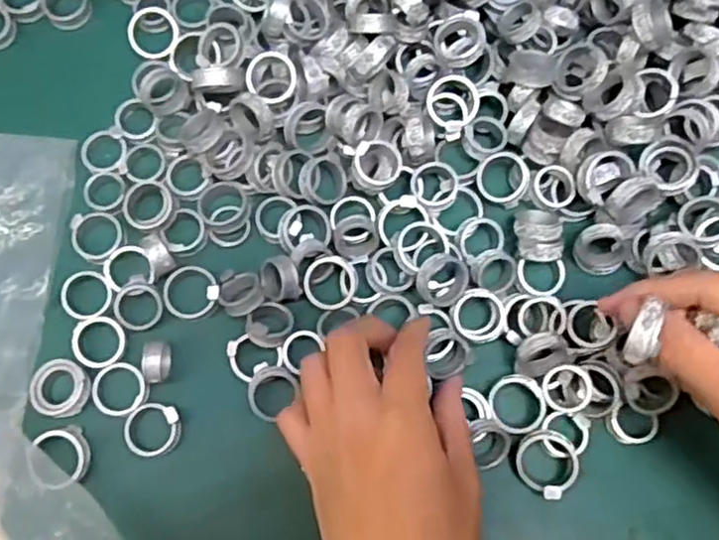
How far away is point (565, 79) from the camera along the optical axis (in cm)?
37.8

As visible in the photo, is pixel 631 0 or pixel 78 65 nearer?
pixel 631 0

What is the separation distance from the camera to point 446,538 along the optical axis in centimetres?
26.2

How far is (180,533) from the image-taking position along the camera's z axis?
32.5 centimetres

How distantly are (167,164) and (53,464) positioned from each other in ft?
0.531

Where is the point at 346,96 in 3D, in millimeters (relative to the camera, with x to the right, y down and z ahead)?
(-7, -92, 372)

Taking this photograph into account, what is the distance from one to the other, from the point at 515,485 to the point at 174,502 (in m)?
0.165

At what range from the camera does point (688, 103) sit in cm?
37.3

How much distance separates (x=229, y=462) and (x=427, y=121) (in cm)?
20.4

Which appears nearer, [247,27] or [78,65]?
[247,27]

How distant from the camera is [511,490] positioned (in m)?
0.345

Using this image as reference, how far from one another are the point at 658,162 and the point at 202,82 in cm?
23.9

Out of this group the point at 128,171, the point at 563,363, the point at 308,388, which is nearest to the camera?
the point at 308,388

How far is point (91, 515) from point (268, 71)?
0.774 feet

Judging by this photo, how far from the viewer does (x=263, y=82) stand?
37.2 centimetres

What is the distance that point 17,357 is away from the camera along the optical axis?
346 mm

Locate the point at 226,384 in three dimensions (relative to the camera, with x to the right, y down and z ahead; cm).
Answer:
(-6.9, 6.0, 36.1)

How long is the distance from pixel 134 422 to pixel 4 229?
12.4 centimetres

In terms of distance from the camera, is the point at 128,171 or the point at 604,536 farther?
the point at 128,171

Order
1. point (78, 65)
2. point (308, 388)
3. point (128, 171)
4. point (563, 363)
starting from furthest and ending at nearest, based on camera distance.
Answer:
point (78, 65), point (128, 171), point (563, 363), point (308, 388)

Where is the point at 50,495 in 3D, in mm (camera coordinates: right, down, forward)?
(-144, 105, 319)

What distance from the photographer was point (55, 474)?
0.321m

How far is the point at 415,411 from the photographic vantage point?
27.0cm
